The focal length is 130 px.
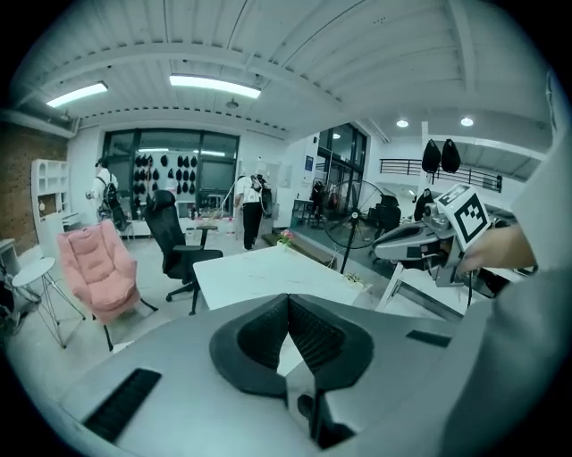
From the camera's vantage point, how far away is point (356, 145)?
4.56 meters

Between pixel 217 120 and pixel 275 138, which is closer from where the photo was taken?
pixel 217 120

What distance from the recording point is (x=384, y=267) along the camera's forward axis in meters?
1.82

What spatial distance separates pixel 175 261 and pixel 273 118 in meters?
3.42

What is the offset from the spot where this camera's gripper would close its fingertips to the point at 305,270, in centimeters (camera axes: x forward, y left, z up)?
(69.1, -10.5, -20.6)

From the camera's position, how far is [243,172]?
282.7 cm

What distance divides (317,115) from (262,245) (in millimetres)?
3069

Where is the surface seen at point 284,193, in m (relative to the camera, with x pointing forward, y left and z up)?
(3.472, 0.054, 0.911)

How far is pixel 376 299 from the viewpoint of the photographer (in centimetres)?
143.1

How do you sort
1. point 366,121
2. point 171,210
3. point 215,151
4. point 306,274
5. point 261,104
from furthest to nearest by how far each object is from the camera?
point 366,121
point 215,151
point 261,104
point 171,210
point 306,274

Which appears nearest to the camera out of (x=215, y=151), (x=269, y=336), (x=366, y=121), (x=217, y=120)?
(x=269, y=336)

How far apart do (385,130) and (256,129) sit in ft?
15.30

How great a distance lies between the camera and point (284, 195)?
11.419ft

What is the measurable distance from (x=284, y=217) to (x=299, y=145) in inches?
87.95

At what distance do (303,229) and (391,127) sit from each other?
4856mm

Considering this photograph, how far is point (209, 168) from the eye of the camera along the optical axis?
3.05m

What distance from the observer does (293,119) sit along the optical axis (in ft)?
8.55

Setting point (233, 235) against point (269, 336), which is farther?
point (233, 235)

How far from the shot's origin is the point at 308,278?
0.72 metres

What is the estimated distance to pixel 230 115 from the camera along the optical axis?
2563 mm

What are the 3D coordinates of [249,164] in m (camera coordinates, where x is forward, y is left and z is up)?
(2.851, 0.841, 1.444)

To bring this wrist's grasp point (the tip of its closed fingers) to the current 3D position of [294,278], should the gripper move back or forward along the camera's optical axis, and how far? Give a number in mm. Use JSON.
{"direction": "forward", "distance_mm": 597}

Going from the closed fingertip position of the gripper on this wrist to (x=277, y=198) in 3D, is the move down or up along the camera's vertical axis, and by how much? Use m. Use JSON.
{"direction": "up", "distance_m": 0.803}

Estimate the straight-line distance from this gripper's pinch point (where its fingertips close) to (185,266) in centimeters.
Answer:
121.4

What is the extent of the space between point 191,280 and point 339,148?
5.49m

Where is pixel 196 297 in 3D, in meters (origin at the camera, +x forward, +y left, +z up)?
(1.140, 0.928, -0.719)
